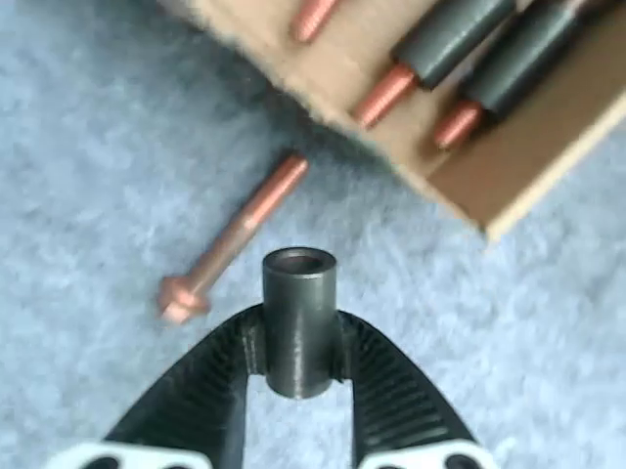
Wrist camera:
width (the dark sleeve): 1.9 centimeters
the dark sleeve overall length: 3.9 centimeters
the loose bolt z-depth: 15.3 centimeters
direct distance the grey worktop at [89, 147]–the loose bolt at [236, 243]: 5.8 centimeters
